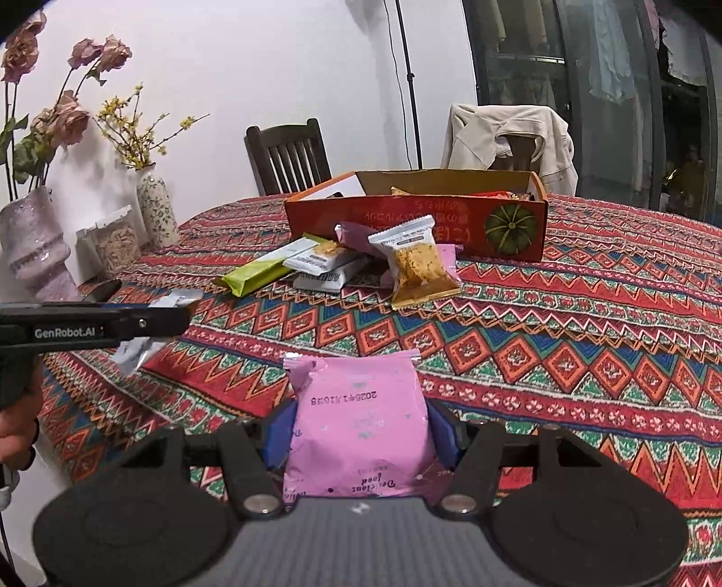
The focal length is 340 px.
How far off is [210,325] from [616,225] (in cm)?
61.1

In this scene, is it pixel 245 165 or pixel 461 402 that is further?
pixel 245 165

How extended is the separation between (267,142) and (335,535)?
1.18 m

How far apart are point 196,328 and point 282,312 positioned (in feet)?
0.31

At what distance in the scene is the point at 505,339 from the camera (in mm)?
236

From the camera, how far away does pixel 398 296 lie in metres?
0.29

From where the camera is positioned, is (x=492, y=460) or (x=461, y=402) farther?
(x=461, y=402)

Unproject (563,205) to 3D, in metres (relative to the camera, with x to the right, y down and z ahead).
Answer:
(0.383, -0.229, 0.527)

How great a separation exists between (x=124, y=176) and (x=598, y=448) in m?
0.95

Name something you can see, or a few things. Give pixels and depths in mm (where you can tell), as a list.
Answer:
- box [414,211]
- pink packet [357,425]: 116 mm
- worktop [587,343]: 216 mm

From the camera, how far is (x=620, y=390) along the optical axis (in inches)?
6.71

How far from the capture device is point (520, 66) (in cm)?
144.1

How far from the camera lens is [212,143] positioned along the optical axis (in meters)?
0.83

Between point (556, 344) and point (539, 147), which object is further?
point (539, 147)

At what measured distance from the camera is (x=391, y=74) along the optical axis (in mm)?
1620

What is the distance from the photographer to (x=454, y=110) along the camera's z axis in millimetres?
1123

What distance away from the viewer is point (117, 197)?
0.60 meters

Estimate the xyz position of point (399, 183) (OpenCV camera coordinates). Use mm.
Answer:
(67, -260, 572)
